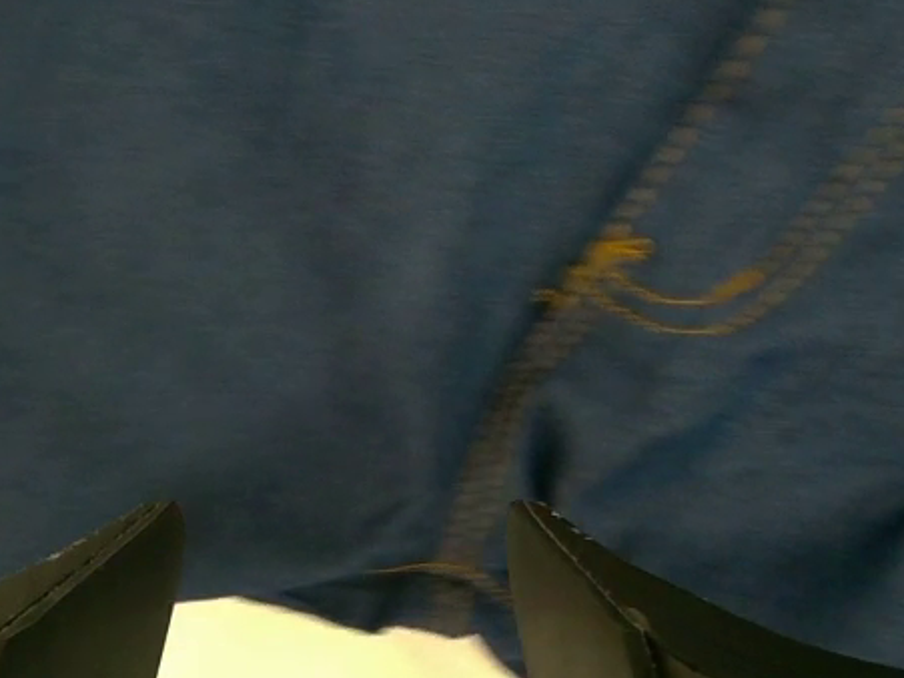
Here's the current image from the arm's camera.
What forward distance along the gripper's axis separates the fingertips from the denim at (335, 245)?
around 8.8 cm
